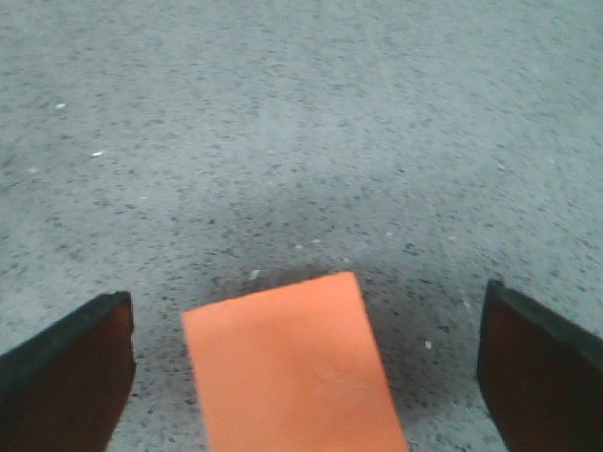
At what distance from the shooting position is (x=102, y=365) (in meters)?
0.087

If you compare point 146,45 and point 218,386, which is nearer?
point 218,386

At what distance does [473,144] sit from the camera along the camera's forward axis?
0.866ft

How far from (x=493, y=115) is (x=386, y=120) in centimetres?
6.1

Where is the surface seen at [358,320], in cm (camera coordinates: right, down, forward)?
(1.9, 3.1, 16.5)

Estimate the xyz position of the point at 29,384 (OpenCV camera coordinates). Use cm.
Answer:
(-3.6, 2.1, 6.7)

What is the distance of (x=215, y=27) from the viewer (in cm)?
27.4

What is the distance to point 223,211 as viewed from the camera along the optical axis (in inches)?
9.36

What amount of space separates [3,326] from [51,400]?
0.541ft

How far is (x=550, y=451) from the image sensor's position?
79mm

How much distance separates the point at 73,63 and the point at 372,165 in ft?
0.534

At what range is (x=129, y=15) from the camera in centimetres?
27.1

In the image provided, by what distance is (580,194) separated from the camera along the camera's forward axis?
0.853 ft

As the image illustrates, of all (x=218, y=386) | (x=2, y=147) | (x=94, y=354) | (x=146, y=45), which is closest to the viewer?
(x=94, y=354)

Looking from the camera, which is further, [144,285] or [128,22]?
[128,22]

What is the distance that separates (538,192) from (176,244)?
7.26 inches

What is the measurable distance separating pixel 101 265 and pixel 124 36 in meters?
0.127

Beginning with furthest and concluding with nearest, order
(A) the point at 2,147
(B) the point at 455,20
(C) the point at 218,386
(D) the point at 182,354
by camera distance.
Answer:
1. (B) the point at 455,20
2. (A) the point at 2,147
3. (D) the point at 182,354
4. (C) the point at 218,386

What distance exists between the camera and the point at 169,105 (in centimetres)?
25.4

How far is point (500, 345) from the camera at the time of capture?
0.304 ft

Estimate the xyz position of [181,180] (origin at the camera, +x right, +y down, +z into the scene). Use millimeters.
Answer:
(-58, -22, 241)

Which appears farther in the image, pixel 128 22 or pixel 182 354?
pixel 128 22

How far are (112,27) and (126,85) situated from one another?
0.038 m
